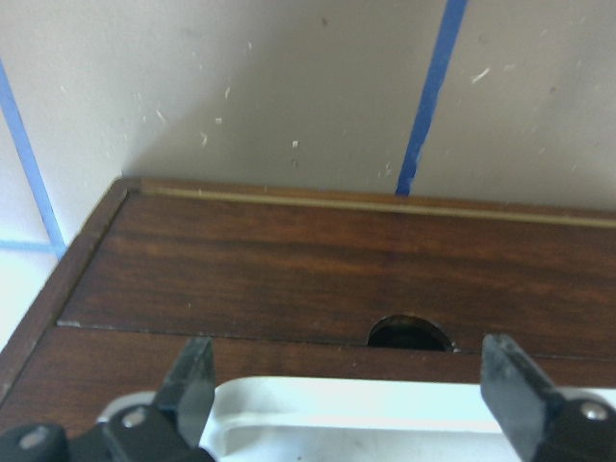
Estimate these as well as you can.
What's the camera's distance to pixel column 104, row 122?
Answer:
26.3 centimeters
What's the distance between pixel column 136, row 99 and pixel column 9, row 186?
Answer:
11.9 centimeters
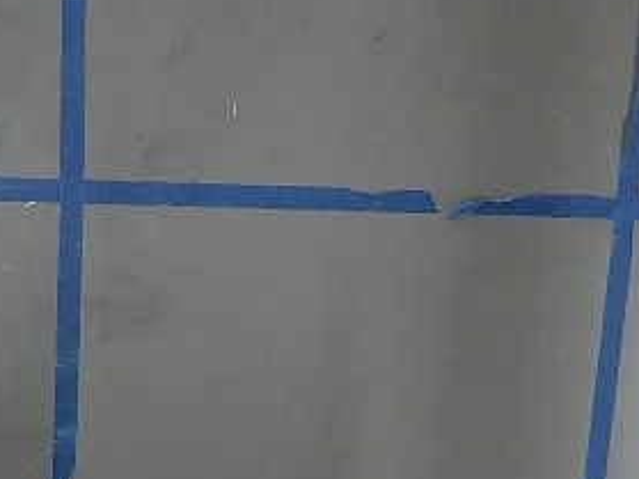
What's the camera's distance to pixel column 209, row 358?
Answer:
45.0 centimeters
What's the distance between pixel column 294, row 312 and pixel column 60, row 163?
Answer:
11.7 centimeters
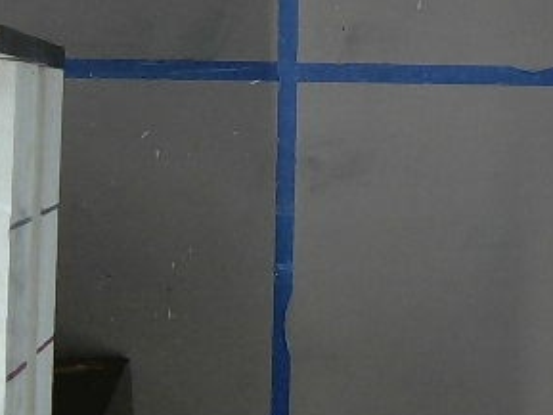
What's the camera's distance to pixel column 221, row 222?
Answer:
46.9 centimeters
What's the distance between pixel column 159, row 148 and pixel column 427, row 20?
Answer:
15.2 centimeters
